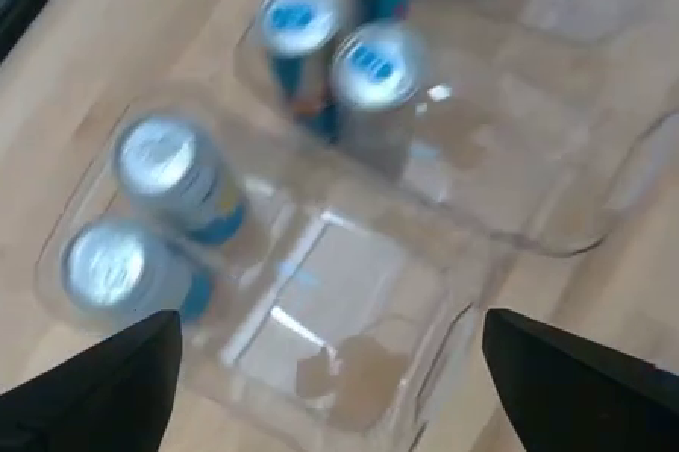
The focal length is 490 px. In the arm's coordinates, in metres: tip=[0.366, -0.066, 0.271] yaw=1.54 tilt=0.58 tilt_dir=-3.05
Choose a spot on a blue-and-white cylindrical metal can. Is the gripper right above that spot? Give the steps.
Blue-and-white cylindrical metal can: pixel (132, 279)
Where the gripper would land: (329, 352)
Offset right in the image ≈ -0.110 m
Offset up in the image ≈ 0.039 m
Image right, in the arm's axes = (cos(yaw), sin(yaw)) = (cos(1.54), sin(1.54)) = (0.031, 1.000)
Image up, in the arm's axes = (-sin(yaw), cos(yaw)) = (-1.000, 0.031)
Move = offset right × image right + offset up × image up = -0.110 × (0.031, 1.000) + 0.039 × (-1.000, 0.031) = (-0.042, -0.109) m
New position = tip + move = (0.366, -0.066) + (-0.042, -0.109) = (0.324, -0.175) m
Length of the move = √((-0.042)² + (-0.109)²) = 0.117 m
Lined up (within 0.02 m)? 0.117 ≥ 0.02, so no
